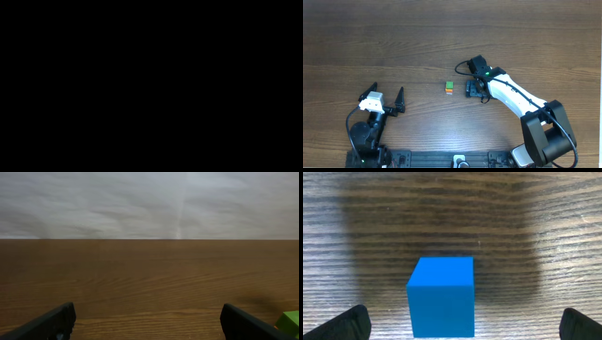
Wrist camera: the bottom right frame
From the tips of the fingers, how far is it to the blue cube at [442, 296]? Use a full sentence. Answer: The blue cube at [442, 296] is located 22 mm from the end effector's fingertips.
